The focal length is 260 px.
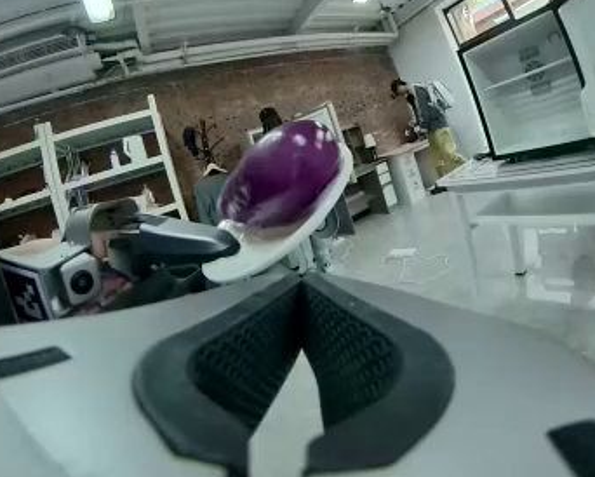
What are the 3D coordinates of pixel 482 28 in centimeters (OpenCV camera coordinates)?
(271.8, -275.7, 241.3)

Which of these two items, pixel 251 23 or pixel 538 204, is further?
pixel 251 23

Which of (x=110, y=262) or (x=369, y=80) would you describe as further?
(x=369, y=80)

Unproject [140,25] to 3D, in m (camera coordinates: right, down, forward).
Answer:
(-1.518, -1.814, 1.664)

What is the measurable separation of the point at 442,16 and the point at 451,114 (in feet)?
5.092

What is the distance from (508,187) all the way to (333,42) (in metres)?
3.329

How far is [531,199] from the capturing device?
2.968 ft

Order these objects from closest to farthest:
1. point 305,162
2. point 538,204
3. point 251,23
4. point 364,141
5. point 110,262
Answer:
point 305,162, point 110,262, point 538,204, point 251,23, point 364,141

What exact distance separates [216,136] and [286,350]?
305.0 centimetres

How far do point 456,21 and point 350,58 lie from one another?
1820 mm

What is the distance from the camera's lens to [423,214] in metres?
2.889

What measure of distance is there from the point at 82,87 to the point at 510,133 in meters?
3.557

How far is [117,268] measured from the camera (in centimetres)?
21.5

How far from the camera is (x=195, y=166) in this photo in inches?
107.42

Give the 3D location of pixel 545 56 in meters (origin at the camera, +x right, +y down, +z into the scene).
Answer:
(0.964, -0.598, 0.593)

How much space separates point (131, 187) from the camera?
8.096 feet

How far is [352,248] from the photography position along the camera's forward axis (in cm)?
284.0

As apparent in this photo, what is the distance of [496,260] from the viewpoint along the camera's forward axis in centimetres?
157.9

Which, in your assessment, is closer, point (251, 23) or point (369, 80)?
point (251, 23)

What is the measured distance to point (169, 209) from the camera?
217.5cm

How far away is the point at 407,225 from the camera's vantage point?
9.172 feet

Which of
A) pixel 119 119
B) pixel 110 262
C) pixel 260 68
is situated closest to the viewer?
pixel 110 262

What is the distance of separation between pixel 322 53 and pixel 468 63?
3.159m
